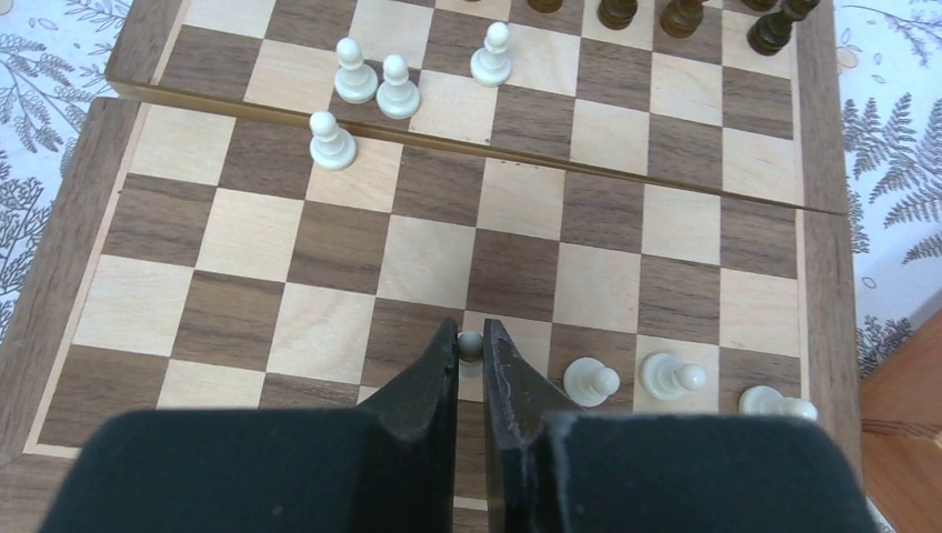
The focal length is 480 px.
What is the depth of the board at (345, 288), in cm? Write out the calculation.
Physical size ≈ 29.1 cm
Edges: (21, 300), (848, 270)
Size in pixels = sqrt((848 - 21)^2 + (300 - 270)^2) = 828 px
Distance = focal length * physical size / size in pixels = 480 * 29.1 / 828 = 16.9 cm
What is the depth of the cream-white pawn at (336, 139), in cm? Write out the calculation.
Physical size ≈ 1.4 cm
Edges: (311, 141), (353, 139)
Size in pixels = sqrt((353 - 311)^2 + (141 - 139)^2) = 42 px
Distance = focal length * physical size / size in pixels = 480 * 1.4 / 42 = 16.0 cm
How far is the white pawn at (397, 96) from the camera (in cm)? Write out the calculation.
Physical size ≈ 2.1 cm
Edges: (383, 64), (407, 117)
Size in pixels = sqrt((407 - 383)^2 + (117 - 64)^2) = 58 px
Distance = focal length * physical size / size in pixels = 480 * 2.1 / 58 = 17.4 cm
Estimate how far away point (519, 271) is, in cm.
17.0
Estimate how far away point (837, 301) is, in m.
0.179
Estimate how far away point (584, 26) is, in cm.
19.9
